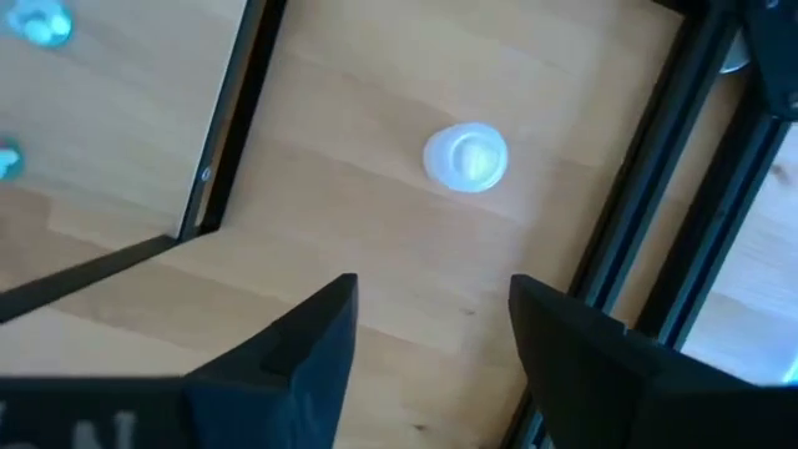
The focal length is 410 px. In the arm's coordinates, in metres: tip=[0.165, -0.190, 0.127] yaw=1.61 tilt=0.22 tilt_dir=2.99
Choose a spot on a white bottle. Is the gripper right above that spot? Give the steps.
White bottle: pixel (466, 157)
Spot straight below the gripper: (406, 218)
Gap right in the image ≈ 0.024 m
Gap up in the image ≈ 0.037 m
Image right, in the arm's axes = (cos(yaw), sin(yaw)) = (cos(1.61), sin(1.61)) = (-0.039, 0.999)
Image up, in the arm's axes = (-sin(yaw), cos(yaw)) = (-0.999, -0.039)
Move = gap right × image right + gap up × image up = 0.024 × (-0.039, 0.999) + 0.037 × (-0.999, -0.039) = (-0.038, 0.023) m
Target = tip + move = (0.165, -0.190) + (-0.038, 0.023) = (0.127, -0.167) m
Length of the move = √((-0.038)² + 0.023²) = 0.044 m
Lined up (within 0.02 m)? 0.044 ≥ 0.02, so no
